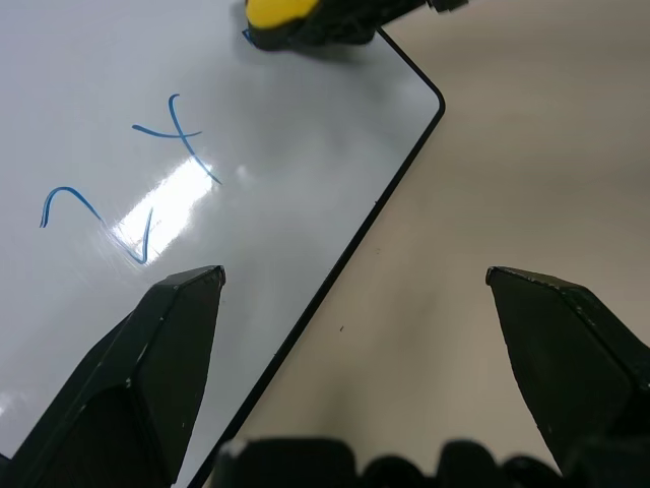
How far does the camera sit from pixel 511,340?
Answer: The depth is 3.6 in.
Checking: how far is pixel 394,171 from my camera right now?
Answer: Looks like 8.9 in.
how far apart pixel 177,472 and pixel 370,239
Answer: It's about 6.1 in.
